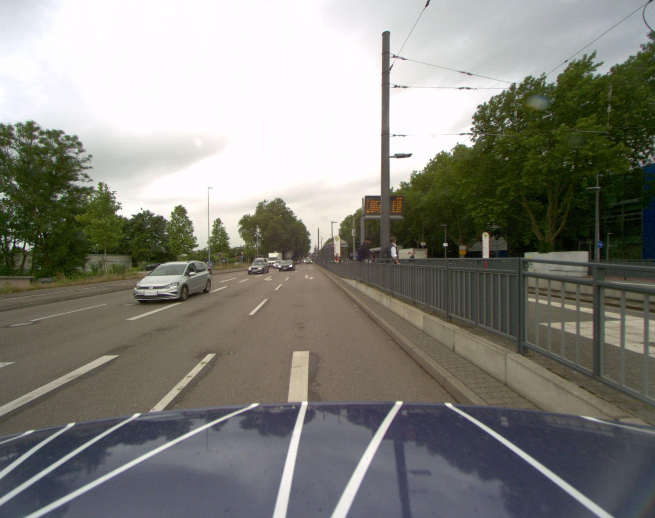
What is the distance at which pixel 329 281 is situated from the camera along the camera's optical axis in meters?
18.1

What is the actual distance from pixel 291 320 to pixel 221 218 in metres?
43.1

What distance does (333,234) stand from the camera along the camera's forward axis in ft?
84.5

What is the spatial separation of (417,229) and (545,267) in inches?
1660

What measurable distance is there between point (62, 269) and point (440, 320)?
3875 cm

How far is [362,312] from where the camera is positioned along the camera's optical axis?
7663 mm

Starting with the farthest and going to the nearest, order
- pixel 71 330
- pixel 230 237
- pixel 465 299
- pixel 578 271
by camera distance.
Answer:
1. pixel 230 237
2. pixel 578 271
3. pixel 71 330
4. pixel 465 299

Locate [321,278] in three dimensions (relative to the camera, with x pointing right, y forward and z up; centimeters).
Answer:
(-57, 2065, -147)

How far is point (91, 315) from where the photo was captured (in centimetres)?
851

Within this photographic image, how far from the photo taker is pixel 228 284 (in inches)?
727

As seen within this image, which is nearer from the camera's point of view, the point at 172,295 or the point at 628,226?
the point at 172,295

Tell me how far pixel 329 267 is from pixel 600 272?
752 inches

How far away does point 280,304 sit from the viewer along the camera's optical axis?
979 cm

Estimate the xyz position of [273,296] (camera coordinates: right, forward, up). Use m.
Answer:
(-2.37, 11.90, -1.62)

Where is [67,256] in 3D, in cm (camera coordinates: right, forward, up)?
(-2889, 2870, 33)

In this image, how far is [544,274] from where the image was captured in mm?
18255

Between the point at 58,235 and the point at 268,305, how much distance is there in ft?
113

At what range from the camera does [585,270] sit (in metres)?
15.9

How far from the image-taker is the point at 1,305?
10221mm

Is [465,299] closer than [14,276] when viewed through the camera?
Yes

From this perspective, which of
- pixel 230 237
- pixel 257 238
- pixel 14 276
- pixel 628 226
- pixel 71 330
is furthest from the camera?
pixel 257 238

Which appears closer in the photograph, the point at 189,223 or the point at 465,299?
the point at 465,299

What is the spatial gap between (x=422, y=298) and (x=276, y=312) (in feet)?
15.0
